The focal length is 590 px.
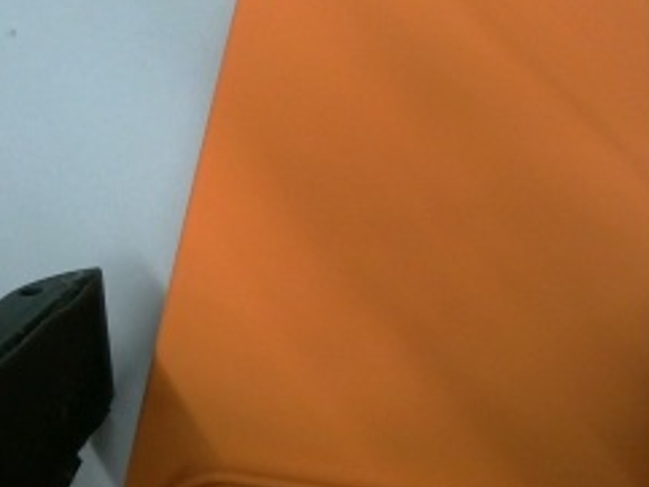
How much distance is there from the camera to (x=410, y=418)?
0.082m

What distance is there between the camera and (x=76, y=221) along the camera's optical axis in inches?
4.11

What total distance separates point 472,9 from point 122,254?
2.95 inches

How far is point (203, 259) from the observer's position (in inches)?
3.53

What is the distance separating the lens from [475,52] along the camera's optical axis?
0.100 metres

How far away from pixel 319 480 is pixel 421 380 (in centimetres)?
2.0

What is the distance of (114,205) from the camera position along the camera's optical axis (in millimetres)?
105

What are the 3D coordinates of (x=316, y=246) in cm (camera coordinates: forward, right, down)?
(9.0, -0.1, 0.0)

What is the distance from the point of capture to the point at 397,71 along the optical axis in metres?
0.099

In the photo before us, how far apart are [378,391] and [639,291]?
0.043 m

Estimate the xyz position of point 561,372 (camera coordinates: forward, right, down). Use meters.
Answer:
(0.084, 0.034, 0.019)

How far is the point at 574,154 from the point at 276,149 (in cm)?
4.8

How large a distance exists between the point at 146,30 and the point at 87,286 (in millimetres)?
61

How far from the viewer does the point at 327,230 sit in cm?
9.1

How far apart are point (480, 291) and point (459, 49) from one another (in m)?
0.042

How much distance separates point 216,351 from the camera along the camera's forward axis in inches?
3.36

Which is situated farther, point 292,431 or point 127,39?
point 127,39

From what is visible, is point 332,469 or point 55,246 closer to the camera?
point 332,469

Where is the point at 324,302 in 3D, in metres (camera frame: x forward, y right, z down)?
(0.087, 0.000, 0.009)

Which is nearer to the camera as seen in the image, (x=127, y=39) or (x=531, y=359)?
(x=531, y=359)

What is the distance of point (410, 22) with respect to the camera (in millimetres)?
102
